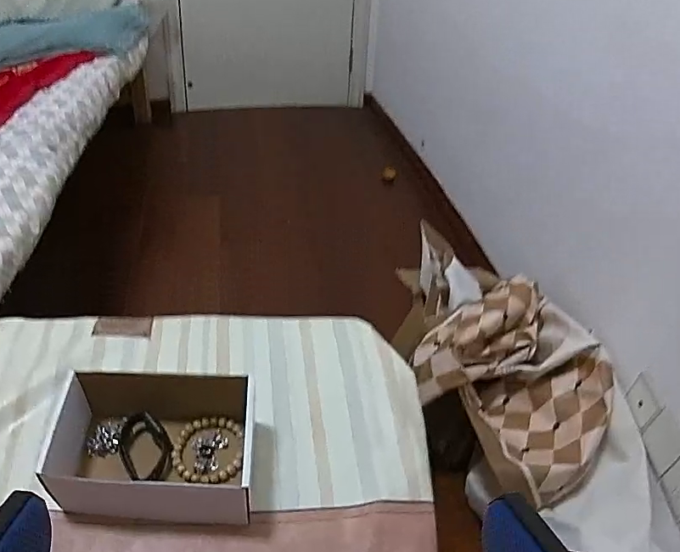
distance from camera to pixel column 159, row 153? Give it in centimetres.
197.4 centimetres.

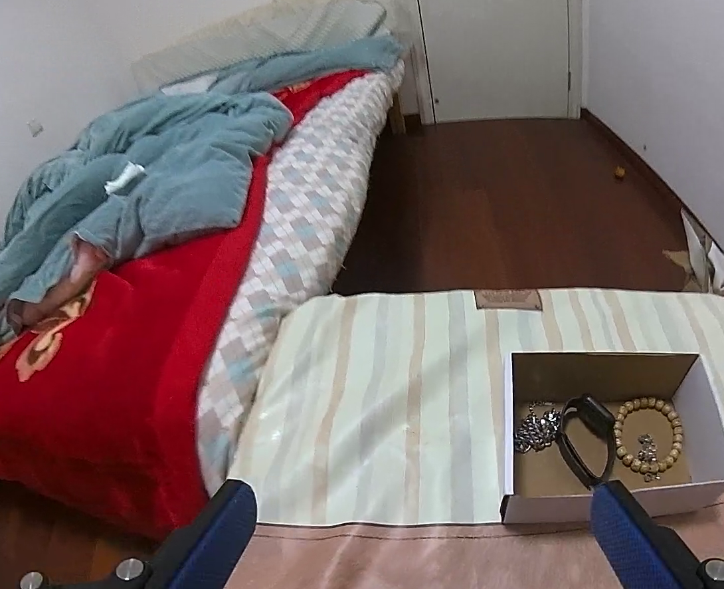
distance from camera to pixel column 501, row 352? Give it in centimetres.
38.4 centimetres.

